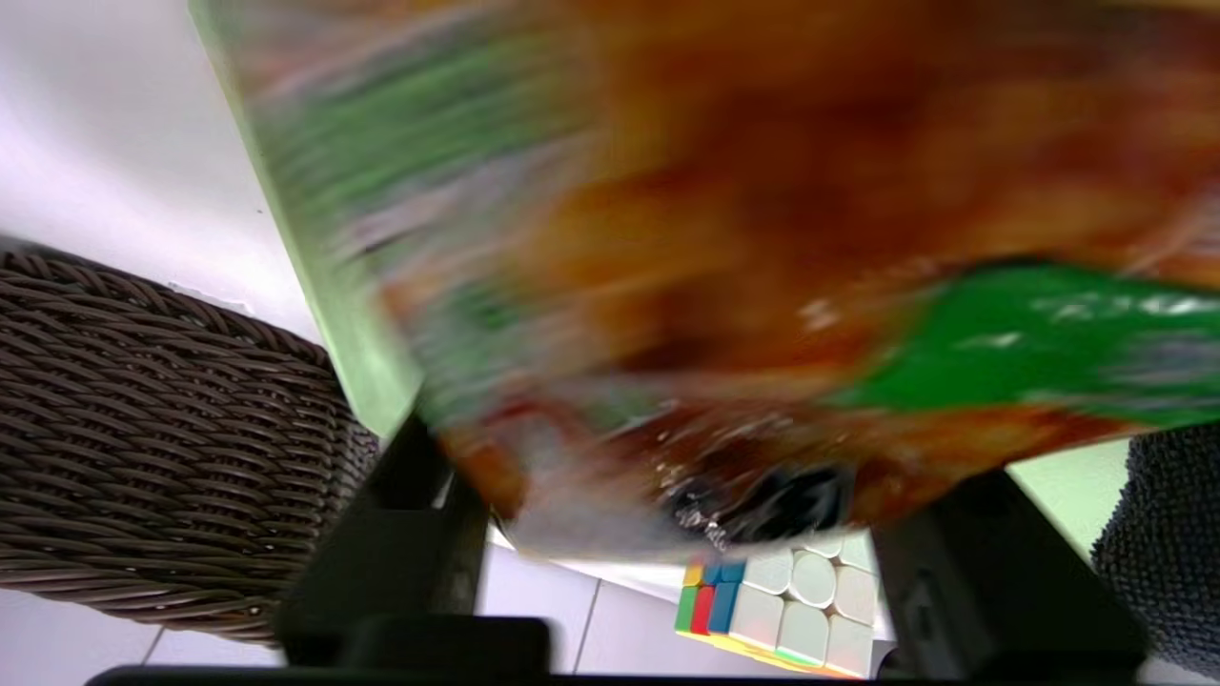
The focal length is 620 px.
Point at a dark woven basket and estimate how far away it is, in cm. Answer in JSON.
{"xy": [188, 451], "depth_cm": 20.2}
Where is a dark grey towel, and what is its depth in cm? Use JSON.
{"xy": [1158, 544], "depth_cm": 9.4}
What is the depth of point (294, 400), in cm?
23.1
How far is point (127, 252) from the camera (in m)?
0.216
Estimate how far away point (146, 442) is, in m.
0.199
